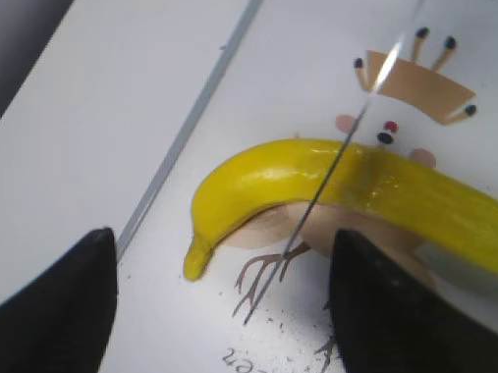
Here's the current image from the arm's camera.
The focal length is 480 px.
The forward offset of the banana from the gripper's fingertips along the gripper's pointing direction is 11.3 cm.
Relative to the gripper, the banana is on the right.
